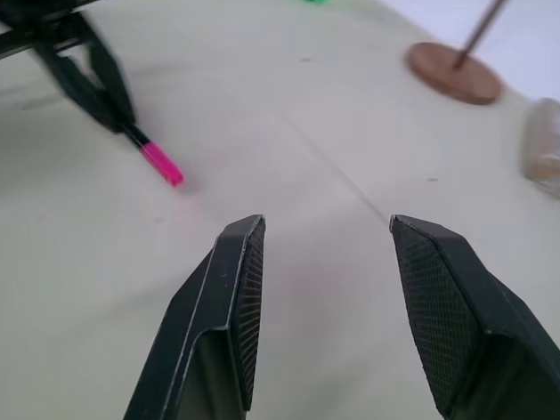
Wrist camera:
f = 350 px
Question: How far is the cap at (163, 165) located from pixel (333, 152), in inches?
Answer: ~5.8 inches

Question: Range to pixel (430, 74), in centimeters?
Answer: ~42.9 centimeters

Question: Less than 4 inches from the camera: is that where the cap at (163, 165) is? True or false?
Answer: False

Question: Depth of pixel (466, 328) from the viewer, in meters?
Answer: ~0.061 meters

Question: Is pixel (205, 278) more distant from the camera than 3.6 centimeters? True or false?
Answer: True

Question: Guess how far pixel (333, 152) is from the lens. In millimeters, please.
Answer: ~309 millimeters

